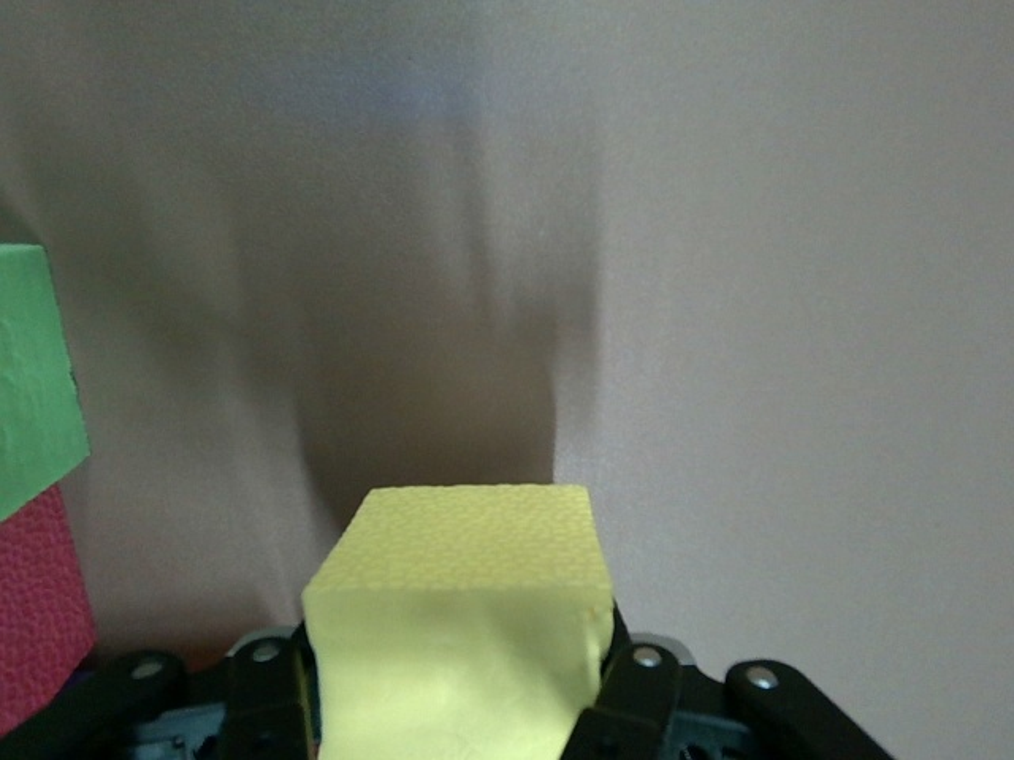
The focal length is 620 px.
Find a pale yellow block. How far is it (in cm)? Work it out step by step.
Pixel: (460, 602)
Endpoints: (306, 623), (612, 623)
Size in the image = 612 - 306 = 306 px
True size ≈ 5.8 cm
Depth = focal length × true size / size in the image = 620 × 5.8 / 306 = 11.8 cm
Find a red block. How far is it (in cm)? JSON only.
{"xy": [48, 629], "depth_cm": 17.5}
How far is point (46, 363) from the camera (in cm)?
15.8
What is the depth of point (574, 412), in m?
0.188
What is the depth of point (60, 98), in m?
0.147
